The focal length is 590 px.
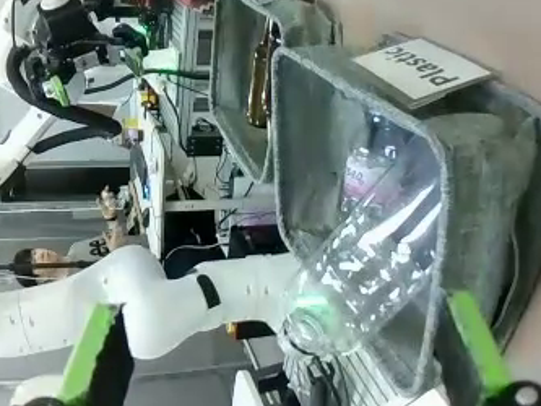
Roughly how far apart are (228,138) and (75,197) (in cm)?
528.1

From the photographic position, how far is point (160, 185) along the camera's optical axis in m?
2.484

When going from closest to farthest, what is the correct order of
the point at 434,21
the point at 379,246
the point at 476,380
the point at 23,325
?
the point at 476,380, the point at 379,246, the point at 434,21, the point at 23,325

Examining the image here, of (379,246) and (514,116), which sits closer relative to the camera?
(514,116)

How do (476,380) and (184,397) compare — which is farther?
(184,397)

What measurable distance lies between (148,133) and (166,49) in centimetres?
46.4

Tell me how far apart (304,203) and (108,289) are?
443 mm

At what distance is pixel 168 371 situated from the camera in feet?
13.477

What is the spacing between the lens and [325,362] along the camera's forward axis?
1024 millimetres

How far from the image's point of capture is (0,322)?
0.863 metres

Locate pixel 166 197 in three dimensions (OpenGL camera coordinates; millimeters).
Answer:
(-462, 22, -2580)

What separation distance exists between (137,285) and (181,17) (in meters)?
1.564

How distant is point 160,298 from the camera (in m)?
0.946

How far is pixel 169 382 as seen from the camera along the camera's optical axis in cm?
402.4

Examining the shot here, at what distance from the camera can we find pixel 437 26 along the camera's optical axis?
48.9 cm

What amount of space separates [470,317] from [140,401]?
4015 mm

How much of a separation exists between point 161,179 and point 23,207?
136.42 inches

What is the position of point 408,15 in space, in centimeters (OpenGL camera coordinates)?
(13.4, 17.9, -53.3)

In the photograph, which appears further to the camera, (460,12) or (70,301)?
(70,301)

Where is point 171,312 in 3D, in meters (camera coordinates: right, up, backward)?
(-0.163, -0.183, -0.952)

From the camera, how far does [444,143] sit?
32.4cm

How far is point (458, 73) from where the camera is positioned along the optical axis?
1.389ft

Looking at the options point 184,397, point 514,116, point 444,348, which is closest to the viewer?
point 444,348
